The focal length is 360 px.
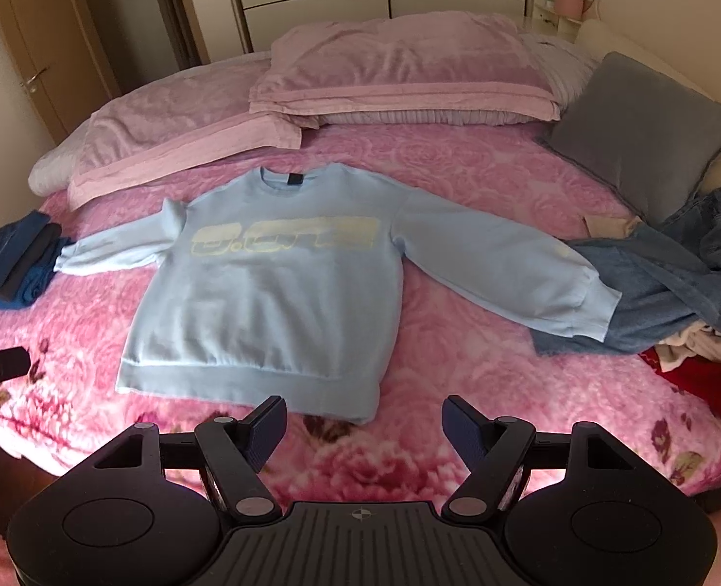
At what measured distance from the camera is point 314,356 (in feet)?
1.633

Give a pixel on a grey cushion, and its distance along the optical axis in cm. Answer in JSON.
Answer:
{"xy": [643, 129], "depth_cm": 55.3}

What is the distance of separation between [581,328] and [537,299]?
83 mm

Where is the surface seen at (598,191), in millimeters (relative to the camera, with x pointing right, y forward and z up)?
(549, 682, 244)

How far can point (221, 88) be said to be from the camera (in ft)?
2.777

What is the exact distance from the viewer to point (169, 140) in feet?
2.652

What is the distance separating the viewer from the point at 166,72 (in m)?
2.831

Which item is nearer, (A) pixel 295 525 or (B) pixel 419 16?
(A) pixel 295 525

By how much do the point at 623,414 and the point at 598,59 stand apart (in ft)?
3.881

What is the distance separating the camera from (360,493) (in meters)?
0.382

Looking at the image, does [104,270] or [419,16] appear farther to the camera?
[419,16]

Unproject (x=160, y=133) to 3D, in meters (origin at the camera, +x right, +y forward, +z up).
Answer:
(-0.545, 0.812, 0.447)

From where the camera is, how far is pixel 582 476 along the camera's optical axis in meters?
0.058

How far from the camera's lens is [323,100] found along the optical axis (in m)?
0.811

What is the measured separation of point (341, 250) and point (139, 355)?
0.399 meters

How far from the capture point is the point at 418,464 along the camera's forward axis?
396 millimetres

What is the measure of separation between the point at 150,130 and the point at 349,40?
603mm

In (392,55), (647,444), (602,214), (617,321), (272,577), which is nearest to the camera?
(272,577)
